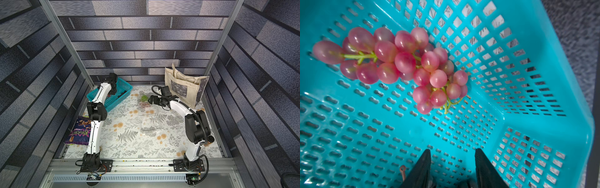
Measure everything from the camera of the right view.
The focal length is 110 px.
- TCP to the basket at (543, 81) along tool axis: 1.3 inches.
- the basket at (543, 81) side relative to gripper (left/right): Right.
